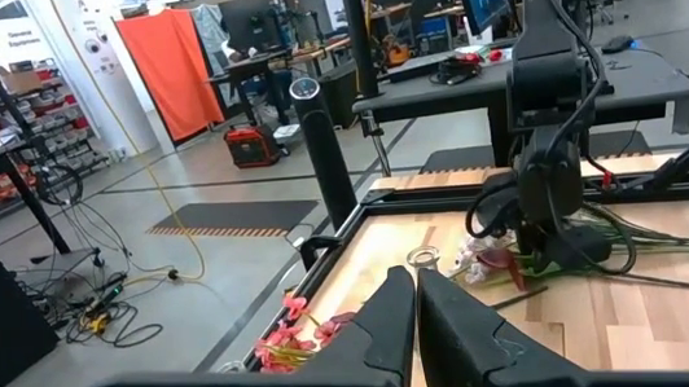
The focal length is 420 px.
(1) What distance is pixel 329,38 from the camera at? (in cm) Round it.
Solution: 547 centimetres
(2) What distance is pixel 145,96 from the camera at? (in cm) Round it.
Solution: 574 centimetres
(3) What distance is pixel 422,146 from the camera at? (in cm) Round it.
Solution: 356 centimetres
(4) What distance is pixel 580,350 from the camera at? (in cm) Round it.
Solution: 43 centimetres
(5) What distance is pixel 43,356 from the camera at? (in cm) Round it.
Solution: 230 centimetres
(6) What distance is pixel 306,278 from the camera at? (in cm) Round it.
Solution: 68 centimetres
